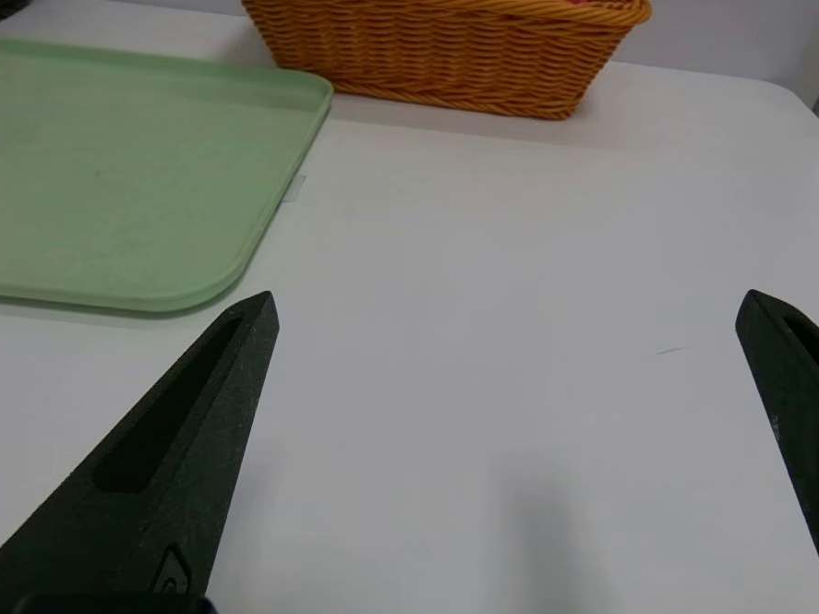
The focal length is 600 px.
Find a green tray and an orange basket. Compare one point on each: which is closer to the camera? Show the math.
Green tray: pixel (77, 169), depth ≈ 33.4 cm
Orange basket: pixel (496, 56), depth ≈ 40.6 cm
Depths: 33.4 < 40.6
Answer: green tray
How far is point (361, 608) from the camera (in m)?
0.177
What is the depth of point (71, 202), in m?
0.311
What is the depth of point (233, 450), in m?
0.097
